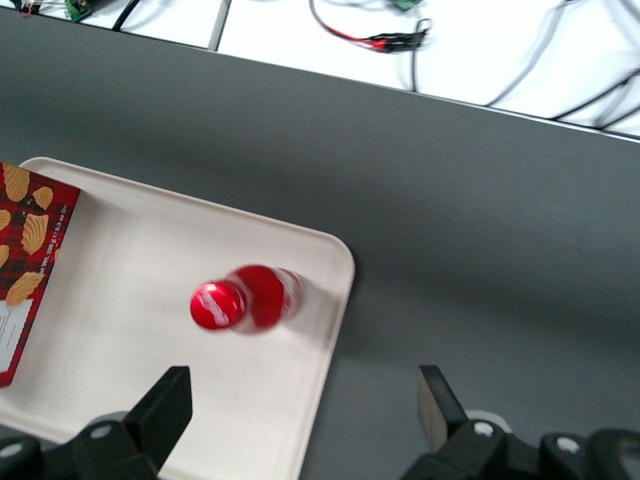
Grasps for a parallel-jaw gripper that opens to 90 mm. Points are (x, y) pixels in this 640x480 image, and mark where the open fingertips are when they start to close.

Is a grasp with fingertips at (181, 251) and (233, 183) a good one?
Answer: No

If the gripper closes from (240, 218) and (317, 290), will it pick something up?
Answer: No

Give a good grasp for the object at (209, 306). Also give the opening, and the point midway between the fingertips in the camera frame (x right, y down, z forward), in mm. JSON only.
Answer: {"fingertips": [[239, 260], [250, 347]], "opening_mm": 52, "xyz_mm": [-47, 38, 230]}

